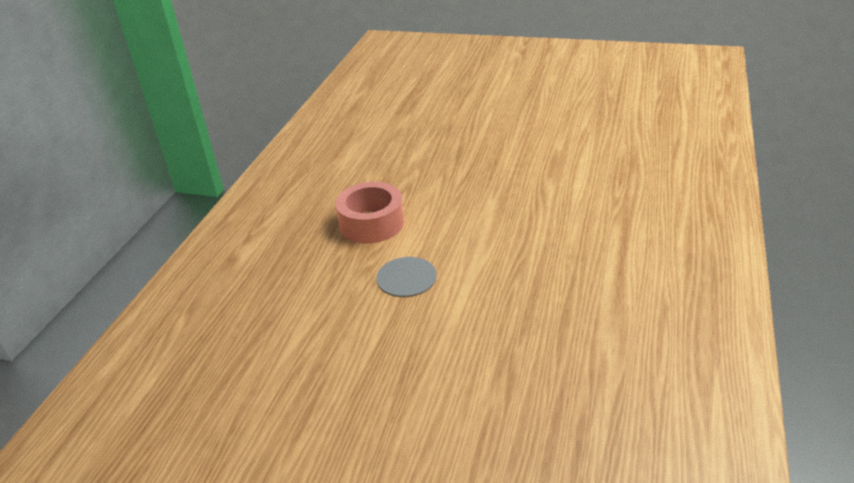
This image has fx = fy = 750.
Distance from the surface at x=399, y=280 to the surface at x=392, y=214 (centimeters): 12.4 cm
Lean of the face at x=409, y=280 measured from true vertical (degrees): 90°
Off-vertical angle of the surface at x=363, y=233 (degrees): 0°
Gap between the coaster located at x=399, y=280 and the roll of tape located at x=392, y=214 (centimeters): 5.7 cm
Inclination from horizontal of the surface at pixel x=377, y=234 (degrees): 90°
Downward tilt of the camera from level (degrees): 37°
